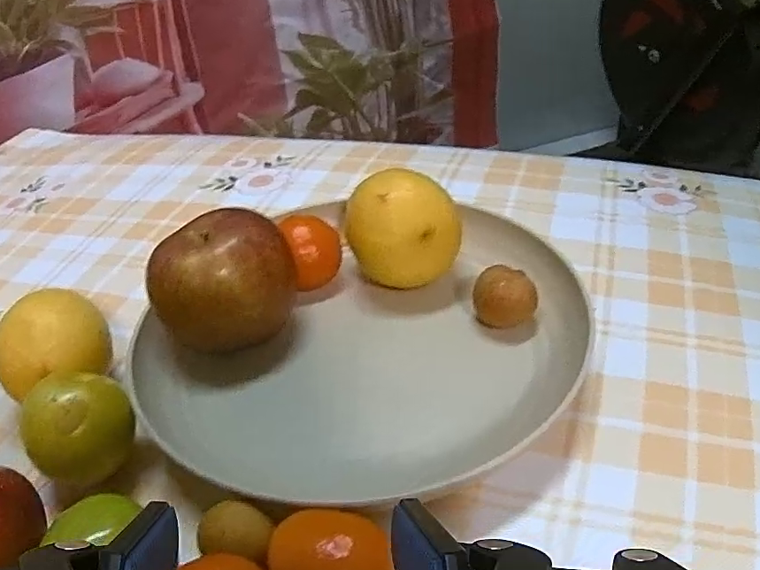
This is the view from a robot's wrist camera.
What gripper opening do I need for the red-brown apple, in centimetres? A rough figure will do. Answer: about 6 cm
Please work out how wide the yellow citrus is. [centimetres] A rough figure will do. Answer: about 5 cm
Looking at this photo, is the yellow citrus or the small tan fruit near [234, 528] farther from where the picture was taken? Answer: the yellow citrus
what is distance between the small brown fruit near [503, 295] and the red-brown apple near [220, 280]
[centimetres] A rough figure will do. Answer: about 12 cm
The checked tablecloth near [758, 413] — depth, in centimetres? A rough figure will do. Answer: about 22 cm
